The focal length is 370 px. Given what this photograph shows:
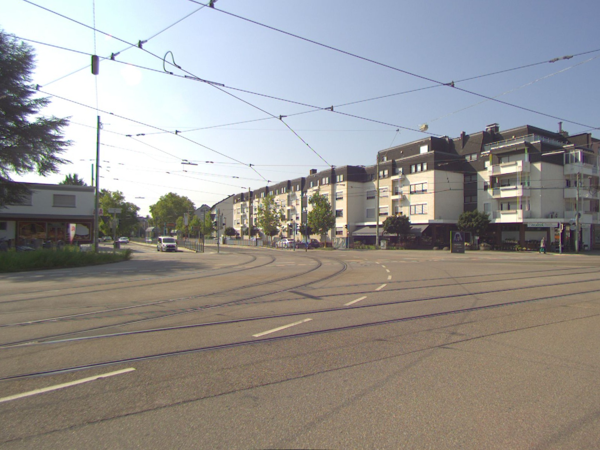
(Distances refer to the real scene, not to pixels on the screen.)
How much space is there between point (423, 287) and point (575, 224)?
40.6 m

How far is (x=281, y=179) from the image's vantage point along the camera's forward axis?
249ft

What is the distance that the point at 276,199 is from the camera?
258 feet

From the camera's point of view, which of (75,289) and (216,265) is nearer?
(75,289)

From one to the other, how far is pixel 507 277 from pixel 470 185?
4010cm

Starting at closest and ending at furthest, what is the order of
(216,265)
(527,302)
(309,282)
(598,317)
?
(598,317) < (527,302) < (309,282) < (216,265)

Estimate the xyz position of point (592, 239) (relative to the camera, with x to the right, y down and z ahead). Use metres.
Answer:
(39.37, 1.84, 50.04)

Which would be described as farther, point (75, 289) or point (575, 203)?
point (575, 203)

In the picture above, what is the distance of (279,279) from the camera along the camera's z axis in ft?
42.5

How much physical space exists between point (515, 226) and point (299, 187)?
3703 centimetres

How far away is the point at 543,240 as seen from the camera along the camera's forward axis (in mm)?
44139

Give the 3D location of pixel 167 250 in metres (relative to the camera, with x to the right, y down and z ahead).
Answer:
(-14.05, 2.60, 38.92)

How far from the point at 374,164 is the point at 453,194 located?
12474 millimetres

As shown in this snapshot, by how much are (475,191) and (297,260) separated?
36.2 m

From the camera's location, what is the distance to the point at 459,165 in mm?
51469

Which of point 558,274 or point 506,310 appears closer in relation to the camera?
point 506,310

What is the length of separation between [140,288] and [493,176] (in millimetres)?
47757

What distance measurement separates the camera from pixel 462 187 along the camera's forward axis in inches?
2026

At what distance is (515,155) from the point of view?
45488 mm

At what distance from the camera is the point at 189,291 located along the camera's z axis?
33.4ft

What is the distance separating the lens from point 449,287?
1121cm

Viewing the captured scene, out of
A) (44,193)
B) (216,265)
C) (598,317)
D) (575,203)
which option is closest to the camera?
(598,317)

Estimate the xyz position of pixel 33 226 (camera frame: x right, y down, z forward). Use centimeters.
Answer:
(-3056, 14, 4209)
